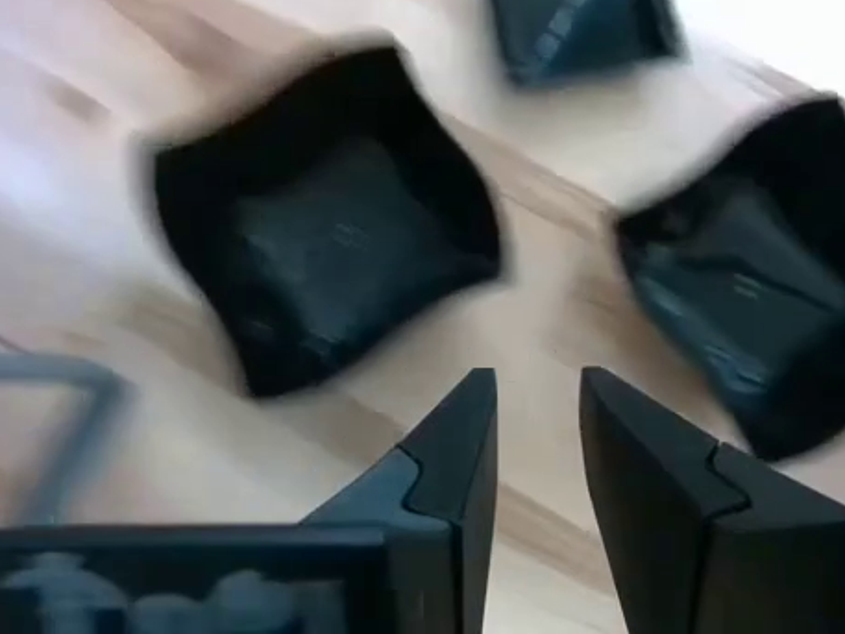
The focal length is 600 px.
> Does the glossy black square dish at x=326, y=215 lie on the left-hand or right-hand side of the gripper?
left
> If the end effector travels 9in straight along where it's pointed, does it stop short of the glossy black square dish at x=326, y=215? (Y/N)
N
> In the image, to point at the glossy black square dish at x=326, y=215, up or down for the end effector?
up
